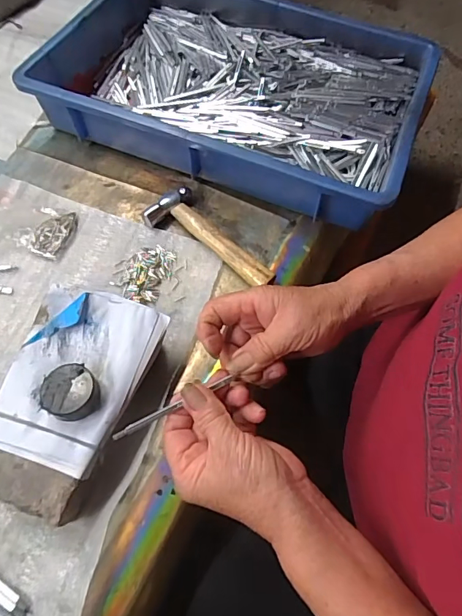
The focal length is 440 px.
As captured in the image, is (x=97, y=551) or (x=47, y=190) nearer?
(x=97, y=551)

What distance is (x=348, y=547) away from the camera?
28.5cm

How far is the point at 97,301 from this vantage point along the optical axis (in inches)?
15.47

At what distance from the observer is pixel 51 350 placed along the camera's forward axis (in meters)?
0.376

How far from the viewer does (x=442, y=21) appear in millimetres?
1352

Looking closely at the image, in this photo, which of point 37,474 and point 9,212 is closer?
point 37,474

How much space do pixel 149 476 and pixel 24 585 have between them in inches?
4.13

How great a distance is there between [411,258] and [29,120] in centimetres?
47.8

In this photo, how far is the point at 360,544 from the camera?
0.290 m

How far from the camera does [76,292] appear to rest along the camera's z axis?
0.392 meters

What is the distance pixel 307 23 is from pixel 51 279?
0.446 metres

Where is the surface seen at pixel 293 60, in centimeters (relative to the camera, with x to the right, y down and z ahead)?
(7.9, -31.5, 53.5)

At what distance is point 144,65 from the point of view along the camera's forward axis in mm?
571

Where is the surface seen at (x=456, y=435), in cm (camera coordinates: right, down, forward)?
(12.3, 6.9, 24.3)

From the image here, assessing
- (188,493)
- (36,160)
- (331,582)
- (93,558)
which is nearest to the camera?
(331,582)

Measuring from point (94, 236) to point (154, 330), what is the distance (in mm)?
152

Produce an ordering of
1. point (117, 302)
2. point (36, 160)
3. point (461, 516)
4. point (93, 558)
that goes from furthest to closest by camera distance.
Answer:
point (36, 160) > point (117, 302) > point (93, 558) > point (461, 516)

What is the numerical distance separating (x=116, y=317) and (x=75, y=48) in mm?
355

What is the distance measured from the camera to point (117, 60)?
57.1 cm

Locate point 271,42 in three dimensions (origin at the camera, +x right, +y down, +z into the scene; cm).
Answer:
(5.4, -35.1, 55.5)

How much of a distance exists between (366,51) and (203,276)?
0.369 metres

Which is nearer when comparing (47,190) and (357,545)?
(357,545)

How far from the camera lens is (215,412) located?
1.029ft
